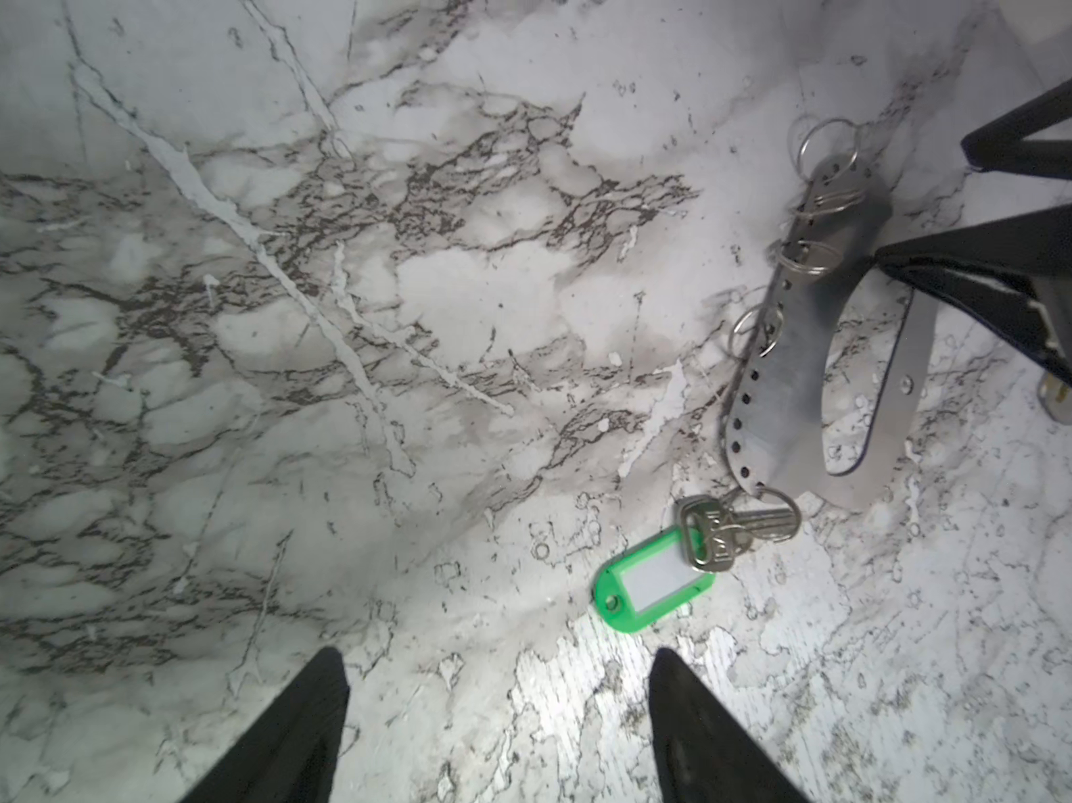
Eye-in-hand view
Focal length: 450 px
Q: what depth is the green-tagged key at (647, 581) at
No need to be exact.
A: approx. 0.16 metres
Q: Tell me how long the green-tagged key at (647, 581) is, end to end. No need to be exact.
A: approx. 0.04 metres
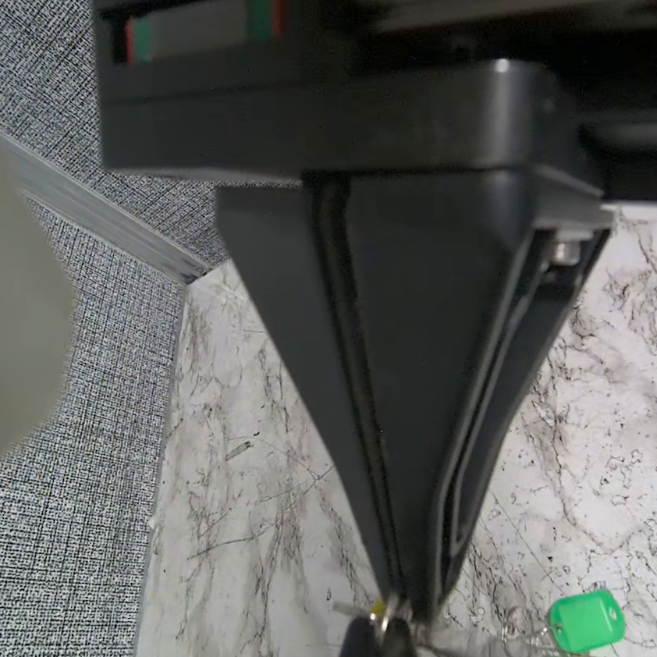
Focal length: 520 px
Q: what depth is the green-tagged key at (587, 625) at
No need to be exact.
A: approx. 0.33 metres
